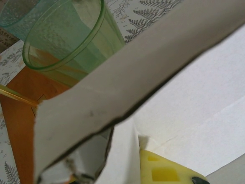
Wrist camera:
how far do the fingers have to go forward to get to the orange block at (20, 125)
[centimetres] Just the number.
11.1
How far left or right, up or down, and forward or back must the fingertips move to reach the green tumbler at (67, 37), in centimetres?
7.5 to the left; 5.7 up; 11.5 forward
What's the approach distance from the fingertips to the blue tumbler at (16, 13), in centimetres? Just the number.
11.5
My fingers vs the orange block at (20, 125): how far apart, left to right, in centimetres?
15.7 to the left
